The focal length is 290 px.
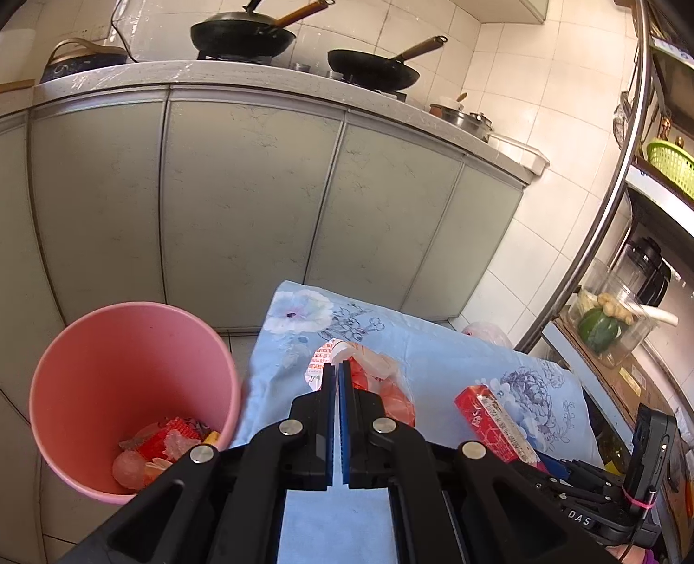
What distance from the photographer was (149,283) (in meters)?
0.626

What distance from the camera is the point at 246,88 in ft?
1.521

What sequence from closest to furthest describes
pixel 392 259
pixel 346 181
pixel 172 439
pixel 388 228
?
pixel 172 439 < pixel 346 181 < pixel 388 228 < pixel 392 259

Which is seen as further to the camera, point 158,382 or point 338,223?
point 338,223

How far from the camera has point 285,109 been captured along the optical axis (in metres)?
0.524

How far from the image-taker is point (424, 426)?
0.260 meters

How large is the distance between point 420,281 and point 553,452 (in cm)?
79.2

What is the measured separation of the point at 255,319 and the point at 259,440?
0.815 m

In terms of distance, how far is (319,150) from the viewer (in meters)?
0.613

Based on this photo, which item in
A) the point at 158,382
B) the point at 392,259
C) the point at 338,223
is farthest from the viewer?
the point at 392,259

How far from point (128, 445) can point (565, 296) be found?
2.785 feet

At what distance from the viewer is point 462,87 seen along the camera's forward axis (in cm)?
115.1

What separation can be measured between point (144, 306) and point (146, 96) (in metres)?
0.459

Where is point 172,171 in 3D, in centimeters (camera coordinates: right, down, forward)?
(-37.3, -24.6, 50.6)

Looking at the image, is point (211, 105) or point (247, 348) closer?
point (211, 105)

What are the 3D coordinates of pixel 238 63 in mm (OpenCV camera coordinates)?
(-207, -439, 415)

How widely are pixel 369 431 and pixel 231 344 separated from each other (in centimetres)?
84.1

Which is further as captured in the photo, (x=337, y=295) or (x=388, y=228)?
(x=388, y=228)

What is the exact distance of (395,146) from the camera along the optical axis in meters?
0.670

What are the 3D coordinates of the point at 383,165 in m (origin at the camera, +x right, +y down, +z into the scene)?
(0.094, -0.299, 0.693)

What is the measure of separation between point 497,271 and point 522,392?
0.855 m

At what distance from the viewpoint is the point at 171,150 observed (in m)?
0.477

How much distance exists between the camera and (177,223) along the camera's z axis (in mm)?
577
